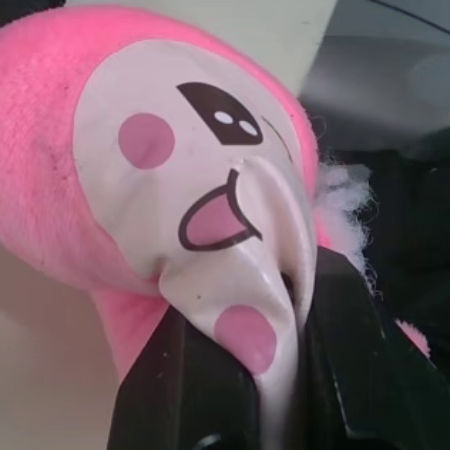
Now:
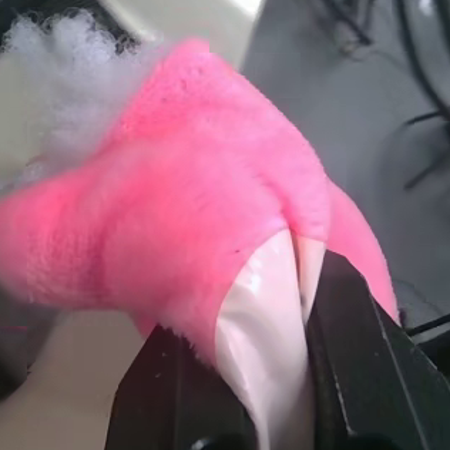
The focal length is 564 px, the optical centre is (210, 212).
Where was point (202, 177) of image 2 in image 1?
moved
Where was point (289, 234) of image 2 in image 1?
moved
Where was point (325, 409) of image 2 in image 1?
on the gripper
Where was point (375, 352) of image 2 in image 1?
on the gripper
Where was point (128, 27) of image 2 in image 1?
out of view
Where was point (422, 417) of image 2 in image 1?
on the gripper
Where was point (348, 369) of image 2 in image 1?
on the gripper
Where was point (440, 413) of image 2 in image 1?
on the gripper
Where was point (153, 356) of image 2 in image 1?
on the gripper
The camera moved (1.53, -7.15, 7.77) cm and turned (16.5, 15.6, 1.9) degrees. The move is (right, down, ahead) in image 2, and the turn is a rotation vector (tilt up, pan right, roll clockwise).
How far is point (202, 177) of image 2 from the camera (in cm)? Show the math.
In image 1: it moved, so can't triangulate
Depth by eye ≈ 6.5 cm
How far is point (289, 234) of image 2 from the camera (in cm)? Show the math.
In image 1: it moved, so can't triangulate
Depth by eye ≈ 6.5 cm
